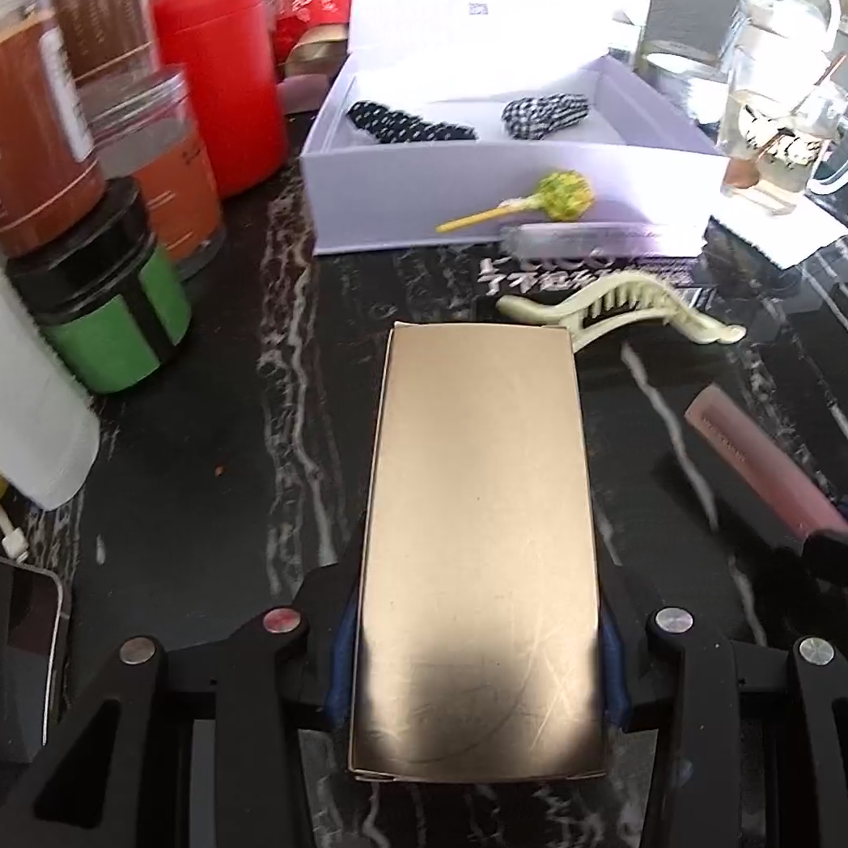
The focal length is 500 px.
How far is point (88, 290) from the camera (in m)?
0.15
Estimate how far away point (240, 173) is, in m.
0.28
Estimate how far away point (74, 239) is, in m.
0.14
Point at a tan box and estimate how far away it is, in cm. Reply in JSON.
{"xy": [476, 683], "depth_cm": 7.6}
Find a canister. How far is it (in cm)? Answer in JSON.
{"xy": [103, 292], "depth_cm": 15.3}
